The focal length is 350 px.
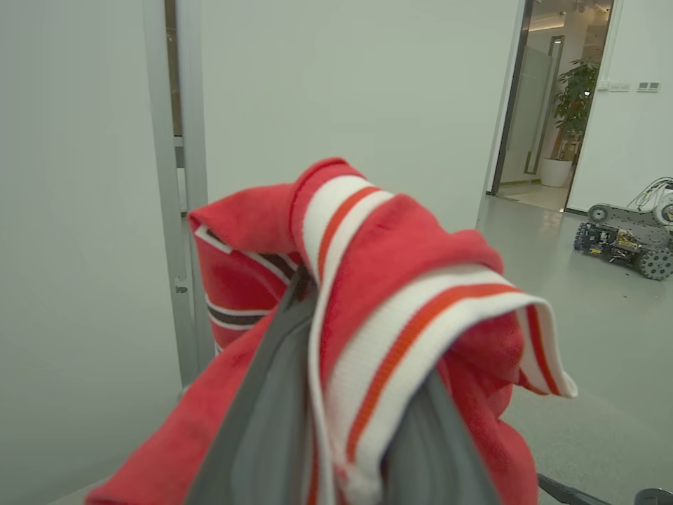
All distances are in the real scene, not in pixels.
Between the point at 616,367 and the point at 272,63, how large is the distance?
1553mm

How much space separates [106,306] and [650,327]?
6.810 ft

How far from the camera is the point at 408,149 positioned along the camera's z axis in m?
0.919

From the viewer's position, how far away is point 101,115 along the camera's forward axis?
489mm

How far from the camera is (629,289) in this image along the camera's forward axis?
1882mm

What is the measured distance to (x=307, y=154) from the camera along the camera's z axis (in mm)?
736

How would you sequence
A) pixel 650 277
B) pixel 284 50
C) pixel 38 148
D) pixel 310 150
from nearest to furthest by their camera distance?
pixel 38 148
pixel 284 50
pixel 310 150
pixel 650 277

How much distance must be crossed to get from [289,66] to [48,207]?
48.0 cm

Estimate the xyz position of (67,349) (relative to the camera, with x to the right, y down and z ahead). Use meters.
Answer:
(-0.463, 0.168, 0.570)

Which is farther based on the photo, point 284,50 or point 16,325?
point 284,50

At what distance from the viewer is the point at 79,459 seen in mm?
637

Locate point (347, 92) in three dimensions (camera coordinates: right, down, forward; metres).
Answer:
(0.025, -0.359, 0.749)

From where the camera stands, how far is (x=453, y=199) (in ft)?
3.639

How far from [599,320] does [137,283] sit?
6.166ft

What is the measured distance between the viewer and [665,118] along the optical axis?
2.430 meters

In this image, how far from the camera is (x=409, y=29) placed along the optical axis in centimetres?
79.7

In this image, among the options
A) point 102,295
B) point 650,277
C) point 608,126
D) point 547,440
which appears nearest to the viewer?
point 547,440

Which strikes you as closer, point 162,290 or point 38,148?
point 38,148

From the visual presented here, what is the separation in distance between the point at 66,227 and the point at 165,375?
0.350 metres

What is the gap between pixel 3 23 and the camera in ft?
1.252

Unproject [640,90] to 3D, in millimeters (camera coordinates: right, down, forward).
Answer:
(2332, -1243, 2502)

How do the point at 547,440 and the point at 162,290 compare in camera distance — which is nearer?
the point at 547,440

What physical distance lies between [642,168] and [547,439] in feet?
10.186
